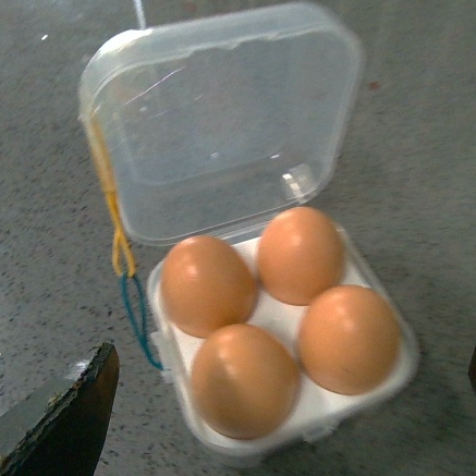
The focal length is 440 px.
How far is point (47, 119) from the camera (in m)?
0.343
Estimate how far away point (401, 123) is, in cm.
34.4
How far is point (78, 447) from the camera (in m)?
0.084
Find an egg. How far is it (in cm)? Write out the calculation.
Location: (244, 375)
Edge pixels: (201, 344), (283, 419)
Size in the image = √((283 − 201)² + (419 − 344)²) = 111 px
True size ≈ 4.1 cm
Distance = focal length × true size / size in the image = 440 × 4.1 / 111 = 16.3 cm
